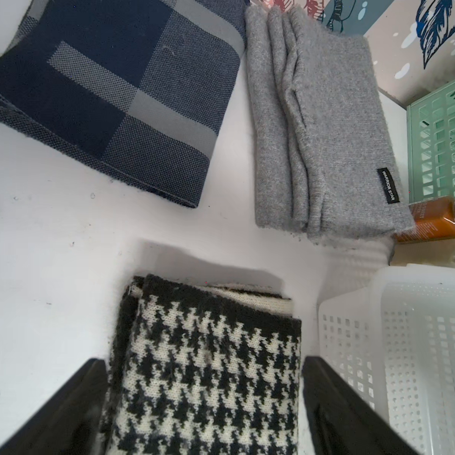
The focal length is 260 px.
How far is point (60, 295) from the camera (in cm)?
23.0
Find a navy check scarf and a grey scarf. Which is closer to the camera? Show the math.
Navy check scarf: at (113, 99), depth: about 26.2 cm
Grey scarf: at (318, 129), depth: about 31.7 cm
Compare the depths: 26.2 < 31.7
Answer: navy check scarf
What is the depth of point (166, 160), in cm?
27.4
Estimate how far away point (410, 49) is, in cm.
45.5
